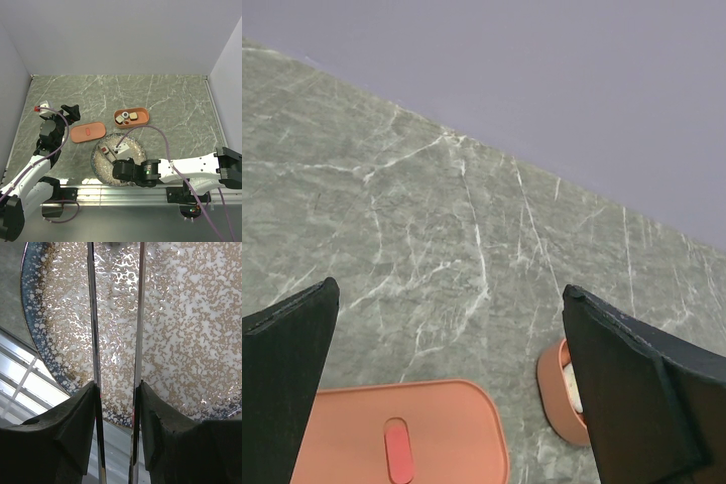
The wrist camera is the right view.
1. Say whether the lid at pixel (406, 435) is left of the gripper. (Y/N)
Y.
